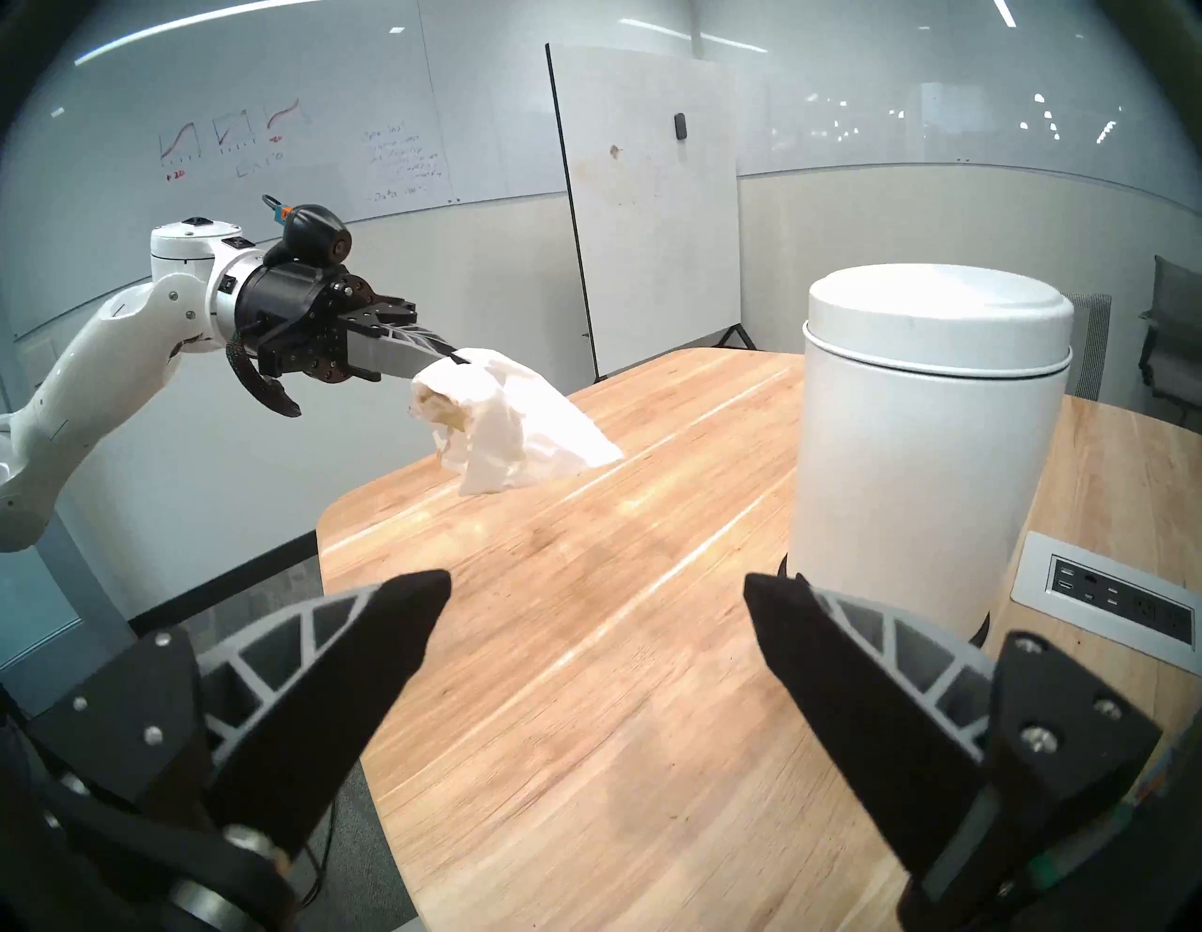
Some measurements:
**Set the gripper width for the white tissue: how wide is it? [metres]**
0.09 m

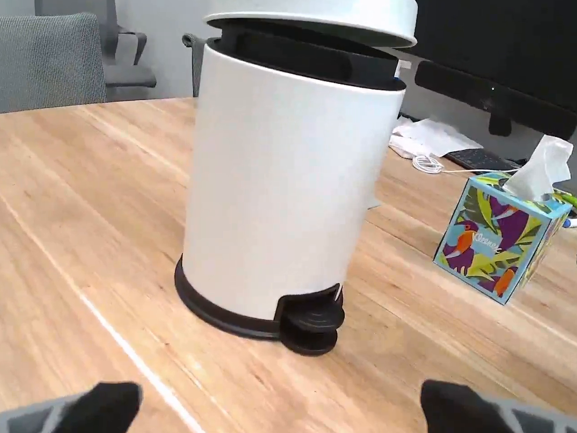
**Set the gripper width for the tissue box: how wide is it? [metres]**
0.12 m

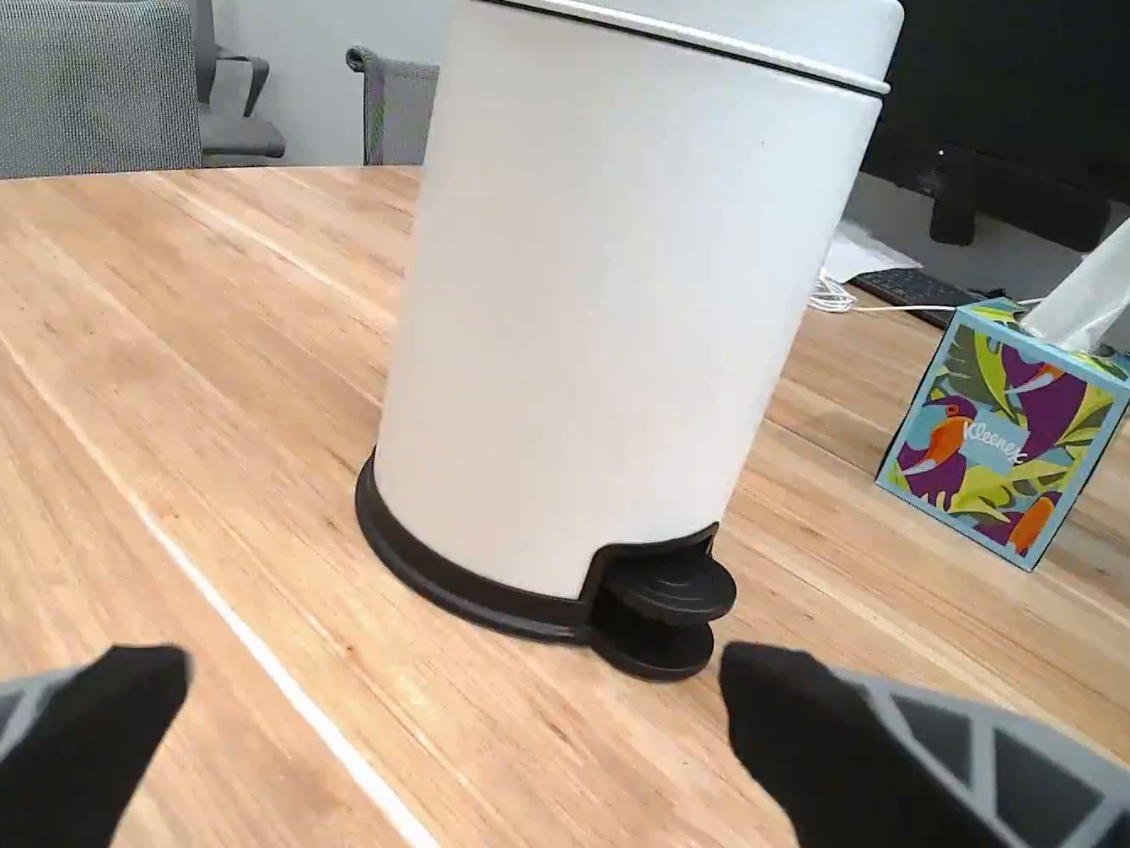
**Set the gripper width for the colourful tissue box: how wide is it? [metres]**
0.11 m

